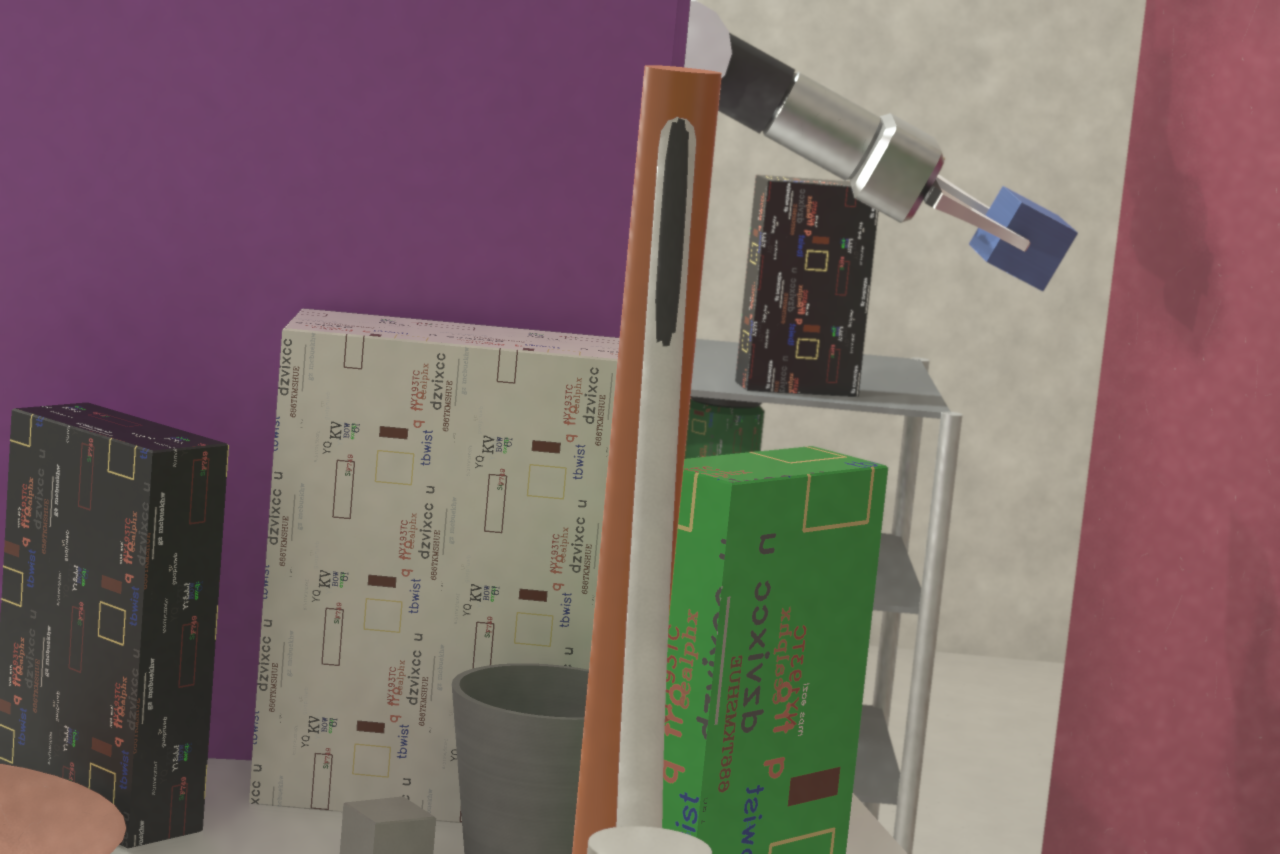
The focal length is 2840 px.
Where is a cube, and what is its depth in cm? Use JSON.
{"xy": [1031, 227], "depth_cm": 175.0}
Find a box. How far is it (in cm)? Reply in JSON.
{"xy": [419, 542], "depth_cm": 116.7}
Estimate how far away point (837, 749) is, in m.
1.093
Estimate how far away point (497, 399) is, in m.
1.156
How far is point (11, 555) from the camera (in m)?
1.157
